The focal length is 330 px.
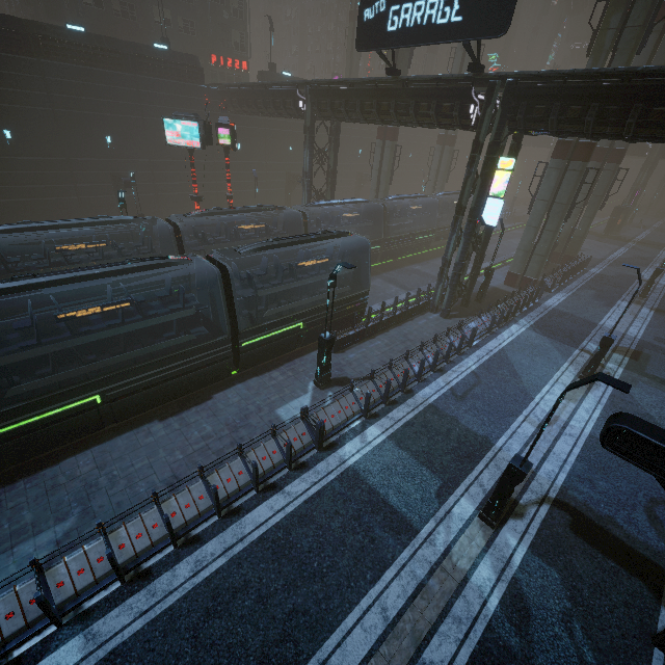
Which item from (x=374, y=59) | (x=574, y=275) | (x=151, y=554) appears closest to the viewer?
(x=151, y=554)

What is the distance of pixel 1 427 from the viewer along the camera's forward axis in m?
9.20

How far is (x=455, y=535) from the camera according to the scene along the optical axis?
30.9 feet

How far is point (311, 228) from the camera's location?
2455cm

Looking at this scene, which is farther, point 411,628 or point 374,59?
point 374,59

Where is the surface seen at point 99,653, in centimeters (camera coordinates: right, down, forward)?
(-474, 651, 675)

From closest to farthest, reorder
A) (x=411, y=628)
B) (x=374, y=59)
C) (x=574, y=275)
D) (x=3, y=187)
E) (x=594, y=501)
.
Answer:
(x=411, y=628), (x=594, y=501), (x=3, y=187), (x=574, y=275), (x=374, y=59)

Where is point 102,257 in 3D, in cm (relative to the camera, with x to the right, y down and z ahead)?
(-1058, -346, 1529)

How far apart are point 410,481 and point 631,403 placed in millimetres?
12032

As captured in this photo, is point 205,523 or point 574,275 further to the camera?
point 574,275

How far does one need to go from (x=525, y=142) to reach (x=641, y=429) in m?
71.4

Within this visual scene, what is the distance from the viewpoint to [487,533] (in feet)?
31.1

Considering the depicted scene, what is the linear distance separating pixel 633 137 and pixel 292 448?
56.5ft

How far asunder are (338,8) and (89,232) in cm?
7125

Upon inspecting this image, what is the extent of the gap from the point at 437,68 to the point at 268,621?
83.6 m

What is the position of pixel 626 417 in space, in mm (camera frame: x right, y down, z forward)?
(6031, 1740, 6832)

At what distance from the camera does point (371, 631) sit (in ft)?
24.4

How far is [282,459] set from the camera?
10.7 metres

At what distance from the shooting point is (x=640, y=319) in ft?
76.5

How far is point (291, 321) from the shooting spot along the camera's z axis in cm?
1523

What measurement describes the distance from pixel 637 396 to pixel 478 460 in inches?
400

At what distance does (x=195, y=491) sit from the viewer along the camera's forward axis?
361 inches

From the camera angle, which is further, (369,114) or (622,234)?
(622,234)
